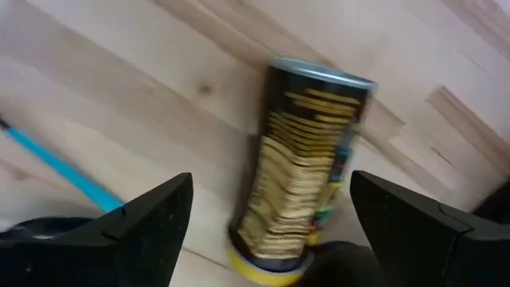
Operator: gripper axis vs the yellow cap seen at x=261, y=272: inside 1 inch? Write 1 for yes and 0 for no.
Robot: 0
Operator: Along the gripper's pointing direction, how far is the fingertip plane from the yellow cap seen at x=261, y=272 in inches?
Robot: 0.2 inches.
